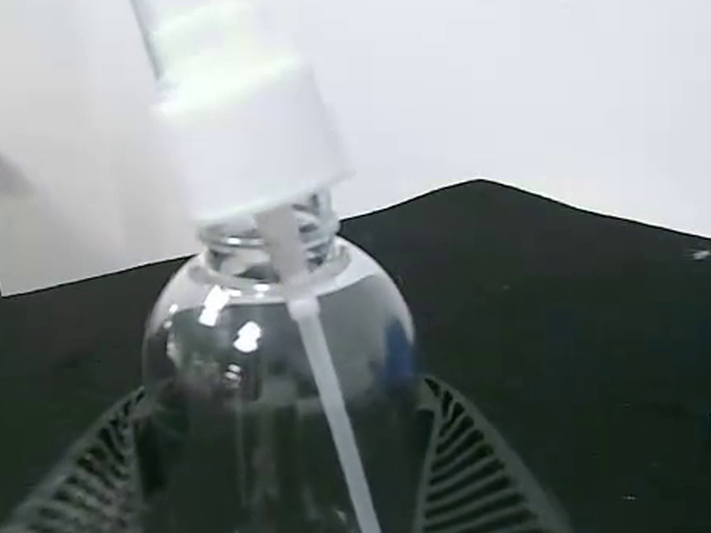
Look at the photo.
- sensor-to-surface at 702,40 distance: 17.6 inches
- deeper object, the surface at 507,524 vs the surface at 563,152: the surface at 563,152
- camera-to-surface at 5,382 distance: 11.6 inches
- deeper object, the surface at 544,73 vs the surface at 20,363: the surface at 544,73
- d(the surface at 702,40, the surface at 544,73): 4.4 inches
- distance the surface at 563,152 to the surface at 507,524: 19.2 inches
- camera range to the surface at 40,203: 55.0 inches
